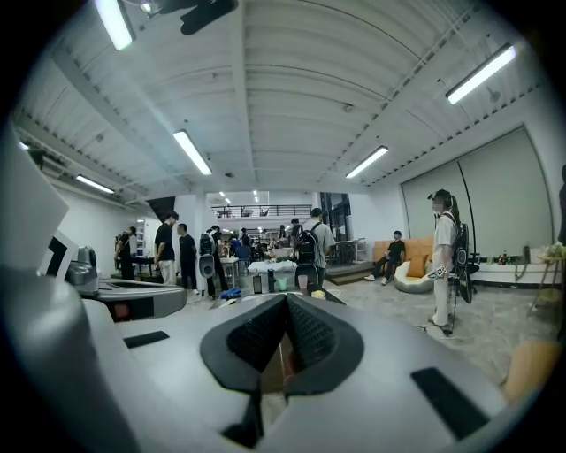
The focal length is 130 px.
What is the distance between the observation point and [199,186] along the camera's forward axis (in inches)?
137.87

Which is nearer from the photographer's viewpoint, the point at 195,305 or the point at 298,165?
the point at 195,305

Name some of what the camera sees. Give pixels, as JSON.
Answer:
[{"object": "soap", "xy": [318, 295]}]

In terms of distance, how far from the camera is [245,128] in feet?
5.380

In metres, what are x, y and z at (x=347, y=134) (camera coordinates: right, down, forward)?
(1.137, -1.736, 2.010)

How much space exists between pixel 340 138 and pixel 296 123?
0.909m

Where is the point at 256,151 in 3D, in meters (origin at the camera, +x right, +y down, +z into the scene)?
(-0.570, -1.593, 2.499)

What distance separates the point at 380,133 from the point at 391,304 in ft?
10.118

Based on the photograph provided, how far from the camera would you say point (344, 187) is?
13.844 ft

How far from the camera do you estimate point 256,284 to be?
104.4 centimetres

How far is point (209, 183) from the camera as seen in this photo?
3526 millimetres

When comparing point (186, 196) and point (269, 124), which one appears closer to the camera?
point (269, 124)

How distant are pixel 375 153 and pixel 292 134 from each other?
5.053ft

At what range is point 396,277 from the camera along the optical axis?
2.353 meters

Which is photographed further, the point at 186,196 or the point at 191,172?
the point at 186,196

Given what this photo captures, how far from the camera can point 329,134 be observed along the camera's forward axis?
204.5cm

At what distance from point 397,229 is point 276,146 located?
160.24 inches

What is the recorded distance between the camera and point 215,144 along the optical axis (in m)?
2.098
